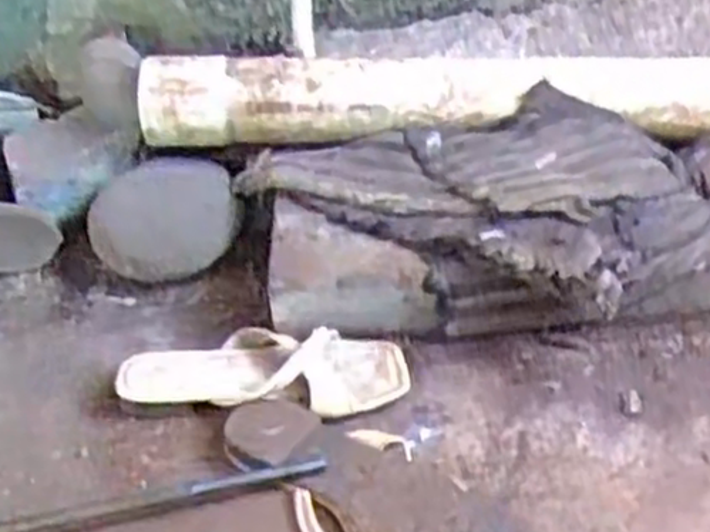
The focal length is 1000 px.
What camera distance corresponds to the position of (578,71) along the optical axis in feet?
3.457

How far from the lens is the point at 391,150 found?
3.292 ft

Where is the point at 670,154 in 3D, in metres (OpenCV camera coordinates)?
(0.312, -0.110, 0.984)

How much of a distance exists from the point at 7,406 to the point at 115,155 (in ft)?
1.039

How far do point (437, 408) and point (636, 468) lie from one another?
166mm

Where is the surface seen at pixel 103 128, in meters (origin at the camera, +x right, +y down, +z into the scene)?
(-0.279, -0.152, 1.102)

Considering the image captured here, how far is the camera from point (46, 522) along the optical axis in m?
0.743

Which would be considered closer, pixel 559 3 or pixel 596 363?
pixel 596 363

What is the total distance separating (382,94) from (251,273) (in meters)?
0.230

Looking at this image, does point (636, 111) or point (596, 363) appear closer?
point (596, 363)

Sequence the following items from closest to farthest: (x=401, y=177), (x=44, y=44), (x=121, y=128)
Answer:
(x=401, y=177)
(x=121, y=128)
(x=44, y=44)

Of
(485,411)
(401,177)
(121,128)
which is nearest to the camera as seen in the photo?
(485,411)

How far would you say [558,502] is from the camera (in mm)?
750

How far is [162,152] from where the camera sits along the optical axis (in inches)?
43.69

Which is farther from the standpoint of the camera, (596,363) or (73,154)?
(73,154)

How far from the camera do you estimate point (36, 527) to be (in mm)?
741

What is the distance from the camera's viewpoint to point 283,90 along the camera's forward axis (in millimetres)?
1033

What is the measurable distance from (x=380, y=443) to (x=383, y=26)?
1.914ft

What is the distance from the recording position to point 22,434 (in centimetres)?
86.7

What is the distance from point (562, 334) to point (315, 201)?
270mm

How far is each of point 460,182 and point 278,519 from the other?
372mm

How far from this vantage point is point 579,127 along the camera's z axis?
39.70 inches

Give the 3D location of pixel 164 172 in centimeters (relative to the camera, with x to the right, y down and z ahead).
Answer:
(-20.9, -10.2, 109.1)
